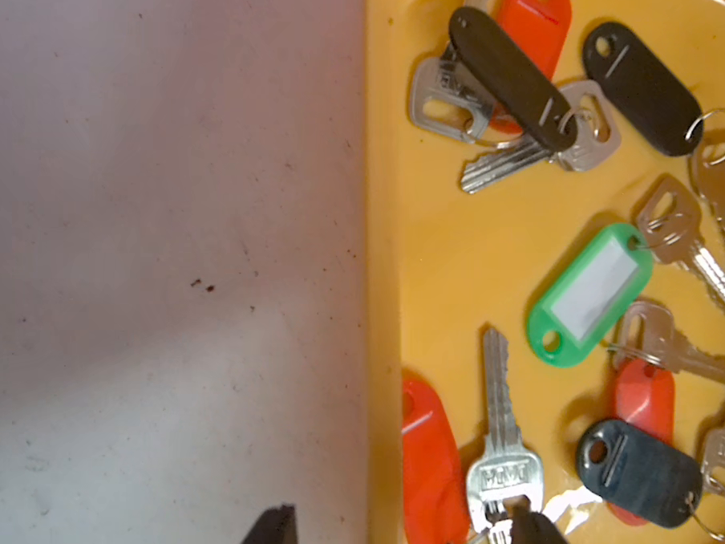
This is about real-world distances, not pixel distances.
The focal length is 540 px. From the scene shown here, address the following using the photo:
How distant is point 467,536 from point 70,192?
0.138m

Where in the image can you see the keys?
(585, 291)

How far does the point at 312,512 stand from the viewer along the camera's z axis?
153mm

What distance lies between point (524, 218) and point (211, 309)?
0.094m

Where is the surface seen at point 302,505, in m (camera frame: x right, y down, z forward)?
(-0.016, 0.059, 0.152)

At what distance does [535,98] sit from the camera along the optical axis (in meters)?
0.149

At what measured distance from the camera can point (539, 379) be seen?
0.164 m

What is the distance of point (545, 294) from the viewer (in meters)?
0.161

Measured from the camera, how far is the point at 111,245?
5.57 inches

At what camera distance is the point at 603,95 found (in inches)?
6.44

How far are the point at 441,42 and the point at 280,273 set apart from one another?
7.9 centimetres

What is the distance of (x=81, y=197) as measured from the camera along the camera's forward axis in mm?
140

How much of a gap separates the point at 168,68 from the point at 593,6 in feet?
0.426

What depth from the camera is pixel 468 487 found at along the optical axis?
0.157m

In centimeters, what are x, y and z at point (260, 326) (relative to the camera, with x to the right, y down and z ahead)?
(-2.7, 1.3, 14.9)

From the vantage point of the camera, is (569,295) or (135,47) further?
(569,295)

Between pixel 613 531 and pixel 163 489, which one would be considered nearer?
pixel 163 489
